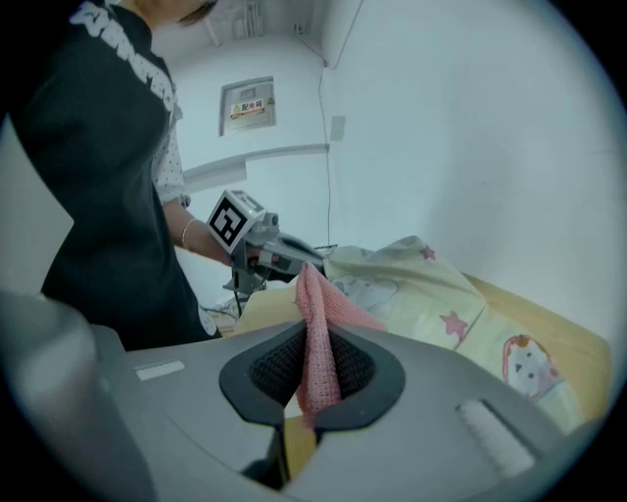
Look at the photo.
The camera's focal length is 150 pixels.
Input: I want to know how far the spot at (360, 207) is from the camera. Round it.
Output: 94 centimetres from the camera.
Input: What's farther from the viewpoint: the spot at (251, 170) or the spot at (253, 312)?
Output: I think the spot at (251, 170).
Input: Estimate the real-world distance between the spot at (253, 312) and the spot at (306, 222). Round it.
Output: That's roughly 92 centimetres.
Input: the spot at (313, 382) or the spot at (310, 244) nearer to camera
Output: The spot at (313, 382).
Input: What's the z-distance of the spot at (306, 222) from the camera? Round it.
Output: 116 centimetres or so.
